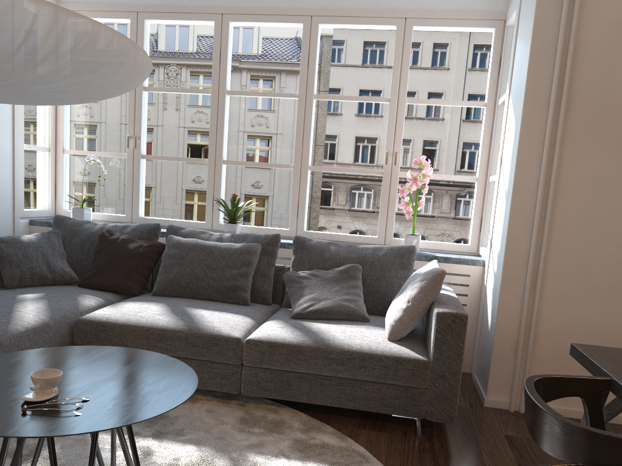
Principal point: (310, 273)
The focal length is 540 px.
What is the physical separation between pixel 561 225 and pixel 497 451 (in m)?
1.29

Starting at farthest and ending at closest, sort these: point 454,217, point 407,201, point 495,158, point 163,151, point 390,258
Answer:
point 163,151 → point 454,217 → point 495,158 → point 407,201 → point 390,258

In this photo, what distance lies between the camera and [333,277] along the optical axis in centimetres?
336

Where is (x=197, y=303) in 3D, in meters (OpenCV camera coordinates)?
(-0.70, 0.19, 3.33)

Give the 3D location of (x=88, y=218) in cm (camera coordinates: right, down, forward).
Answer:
(-177, -44, 428)

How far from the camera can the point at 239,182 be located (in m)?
60.5

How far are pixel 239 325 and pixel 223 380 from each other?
1.03 ft

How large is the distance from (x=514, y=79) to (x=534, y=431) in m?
2.52

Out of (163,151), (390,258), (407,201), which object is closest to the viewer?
(390,258)

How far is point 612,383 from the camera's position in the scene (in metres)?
1.62

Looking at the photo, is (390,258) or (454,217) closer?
(390,258)

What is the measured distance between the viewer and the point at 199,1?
4.10 m

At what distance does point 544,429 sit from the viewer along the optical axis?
1.35 metres

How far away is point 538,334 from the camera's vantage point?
3.08 m

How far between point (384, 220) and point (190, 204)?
2354 inches

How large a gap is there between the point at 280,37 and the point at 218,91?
5827cm

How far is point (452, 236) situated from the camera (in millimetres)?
55064

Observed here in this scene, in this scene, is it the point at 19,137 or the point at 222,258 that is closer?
the point at 222,258

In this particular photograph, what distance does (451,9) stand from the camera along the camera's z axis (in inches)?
150

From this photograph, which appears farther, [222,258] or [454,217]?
[454,217]

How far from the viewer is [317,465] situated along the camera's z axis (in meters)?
2.30

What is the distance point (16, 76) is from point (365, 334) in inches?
77.5

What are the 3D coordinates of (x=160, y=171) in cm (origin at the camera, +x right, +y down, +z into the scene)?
(-1736, -1174, 6179)
